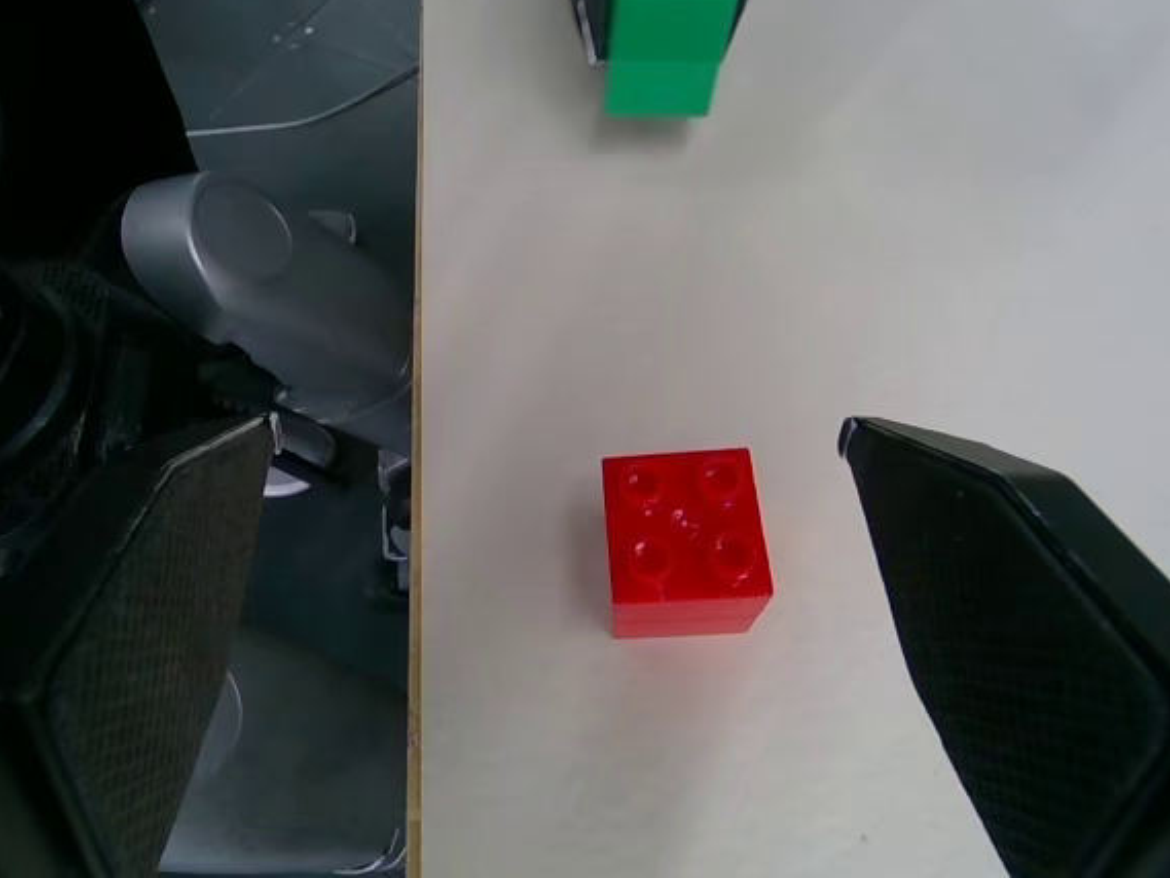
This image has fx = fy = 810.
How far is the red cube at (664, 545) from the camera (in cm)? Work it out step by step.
Physical span ≈ 3.1 cm
Edges: (606, 550), (764, 538)
Apparent span = √((764 − 606)² + (550 − 538)²) = 158 px
Distance from the camera = focal length × physical span / apparent span = 810 × 3.1 / 158 = 15.9 cm
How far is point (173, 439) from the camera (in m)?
0.08
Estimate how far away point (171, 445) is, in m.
0.08
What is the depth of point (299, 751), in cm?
31.7
